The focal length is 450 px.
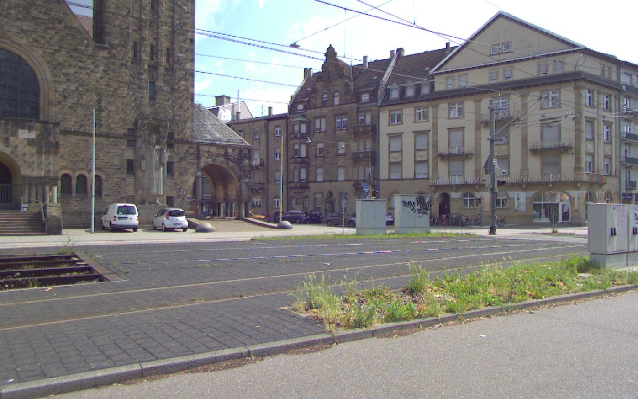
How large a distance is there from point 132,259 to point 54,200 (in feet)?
63.9

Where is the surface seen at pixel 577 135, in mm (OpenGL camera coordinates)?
(27762, 6673, -51253)

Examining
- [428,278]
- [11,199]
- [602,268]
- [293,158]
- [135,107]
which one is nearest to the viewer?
[428,278]

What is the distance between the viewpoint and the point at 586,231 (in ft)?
35.5

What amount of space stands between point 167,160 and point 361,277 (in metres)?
32.7

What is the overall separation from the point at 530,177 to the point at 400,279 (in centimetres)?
5001

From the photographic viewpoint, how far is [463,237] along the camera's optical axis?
66.1ft

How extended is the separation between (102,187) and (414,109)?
137 ft

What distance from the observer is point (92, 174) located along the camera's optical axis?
107ft

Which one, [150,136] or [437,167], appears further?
[437,167]

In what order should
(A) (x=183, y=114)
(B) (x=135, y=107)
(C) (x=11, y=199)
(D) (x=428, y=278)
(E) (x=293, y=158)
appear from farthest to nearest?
(E) (x=293, y=158)
(A) (x=183, y=114)
(B) (x=135, y=107)
(C) (x=11, y=199)
(D) (x=428, y=278)

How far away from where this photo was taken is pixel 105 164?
32672 mm

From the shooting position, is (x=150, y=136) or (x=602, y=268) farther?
(x=150, y=136)

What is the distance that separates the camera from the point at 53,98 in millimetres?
30657

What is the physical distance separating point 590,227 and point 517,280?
4103 millimetres

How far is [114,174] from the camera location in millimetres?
33009

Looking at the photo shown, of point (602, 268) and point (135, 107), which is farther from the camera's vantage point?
point (135, 107)

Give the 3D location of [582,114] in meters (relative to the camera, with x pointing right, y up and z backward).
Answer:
(28.65, 8.95, -52.02)

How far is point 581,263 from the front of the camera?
10.5 meters

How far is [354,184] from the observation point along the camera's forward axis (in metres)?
64.0

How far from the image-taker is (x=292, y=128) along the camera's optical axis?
224ft

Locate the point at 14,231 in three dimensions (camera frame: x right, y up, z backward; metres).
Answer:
(-17.25, -1.74, -24.09)

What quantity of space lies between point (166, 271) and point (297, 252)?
13.2 ft
